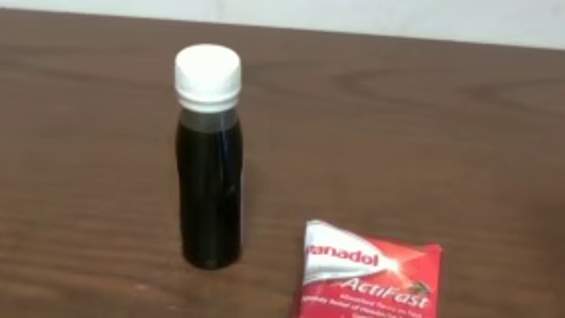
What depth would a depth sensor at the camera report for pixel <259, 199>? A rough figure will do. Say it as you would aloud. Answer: thirty-nine centimetres
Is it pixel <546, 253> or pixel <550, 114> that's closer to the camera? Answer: pixel <546, 253>
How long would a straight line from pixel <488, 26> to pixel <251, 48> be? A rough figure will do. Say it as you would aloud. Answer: twenty-one centimetres
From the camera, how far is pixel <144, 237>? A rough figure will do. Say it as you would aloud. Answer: thirty-six centimetres
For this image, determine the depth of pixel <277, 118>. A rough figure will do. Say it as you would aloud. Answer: forty-six centimetres
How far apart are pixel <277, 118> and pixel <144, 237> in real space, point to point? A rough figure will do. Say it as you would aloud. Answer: fifteen centimetres
